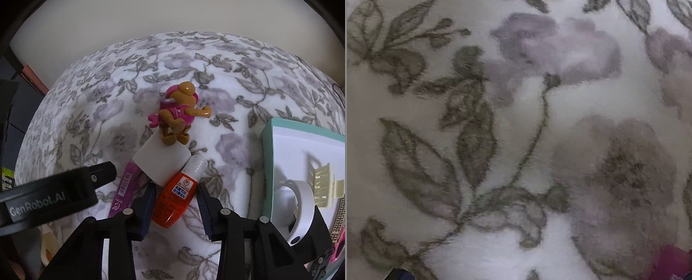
Q1. From the camera, how far is point [590, 218] in cm? Answer in a sentence.
A1. Measured from the camera, point [590, 218] is 13.3 cm away.

Q2. Compare the depth of point [691, 112] and point [582, 260]; which is closer to the camera? Answer in a sentence.
A2. Of point [691, 112] and point [582, 260], nearest the camera position is point [582, 260].

Q3. Depth comparison between point [514, 58] and point [406, 188]: which is farther? Answer in a sentence.
A3. Of point [514, 58] and point [406, 188], the one farther from the camera is point [514, 58].

